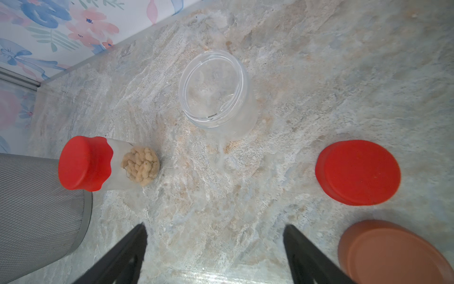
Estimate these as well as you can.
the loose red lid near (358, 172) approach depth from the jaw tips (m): 0.08
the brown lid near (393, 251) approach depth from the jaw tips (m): 0.03
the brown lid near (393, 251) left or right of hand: right
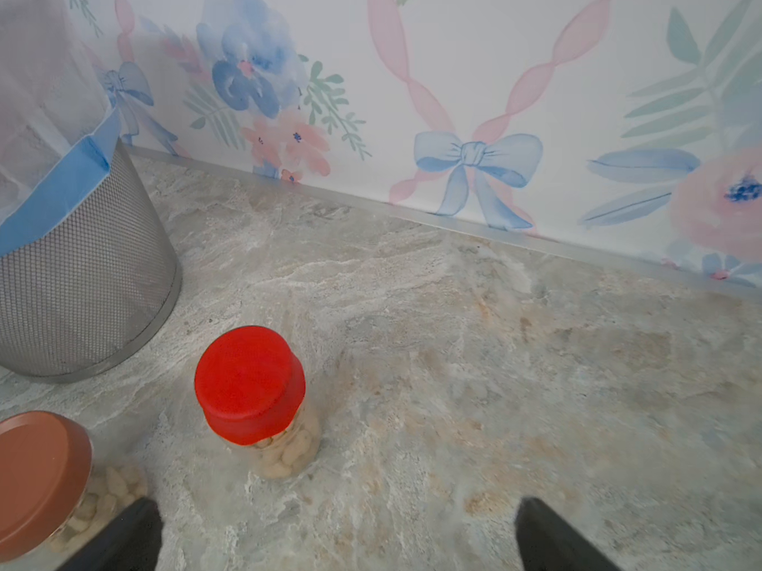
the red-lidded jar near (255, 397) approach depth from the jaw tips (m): 0.12
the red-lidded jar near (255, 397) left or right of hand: left
